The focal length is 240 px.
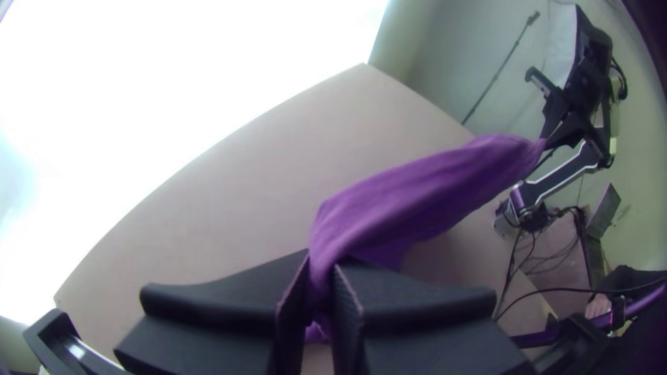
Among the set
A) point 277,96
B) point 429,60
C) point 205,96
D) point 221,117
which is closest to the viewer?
point 205,96

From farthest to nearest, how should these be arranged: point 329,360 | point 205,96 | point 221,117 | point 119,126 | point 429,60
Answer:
1. point 429,60
2. point 221,117
3. point 205,96
4. point 119,126
5. point 329,360

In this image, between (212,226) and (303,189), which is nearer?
(212,226)

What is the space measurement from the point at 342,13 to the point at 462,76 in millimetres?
1339

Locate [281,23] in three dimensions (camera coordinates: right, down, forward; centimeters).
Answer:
(-10.0, -48.3, 55.9)

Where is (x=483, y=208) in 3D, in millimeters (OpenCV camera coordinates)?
(441, 43, 523)

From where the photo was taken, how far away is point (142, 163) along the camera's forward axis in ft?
1.621

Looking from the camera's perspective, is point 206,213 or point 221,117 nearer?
point 206,213

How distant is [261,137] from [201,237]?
262mm

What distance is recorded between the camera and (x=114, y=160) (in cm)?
41.4

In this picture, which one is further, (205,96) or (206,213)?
(205,96)

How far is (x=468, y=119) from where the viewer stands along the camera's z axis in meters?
1.663

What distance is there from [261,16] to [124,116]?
0.420 m

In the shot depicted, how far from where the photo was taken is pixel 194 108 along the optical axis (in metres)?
0.540

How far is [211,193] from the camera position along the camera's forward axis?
441 mm

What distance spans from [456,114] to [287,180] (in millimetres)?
1863

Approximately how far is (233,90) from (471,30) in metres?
1.731

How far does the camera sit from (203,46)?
0.439m

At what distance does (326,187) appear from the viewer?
486mm

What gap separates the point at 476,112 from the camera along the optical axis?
157.2 cm

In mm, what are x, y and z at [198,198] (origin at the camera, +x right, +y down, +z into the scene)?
(-232, 12, 432)

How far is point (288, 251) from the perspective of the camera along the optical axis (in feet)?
1.337

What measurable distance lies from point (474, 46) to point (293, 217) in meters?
1.848
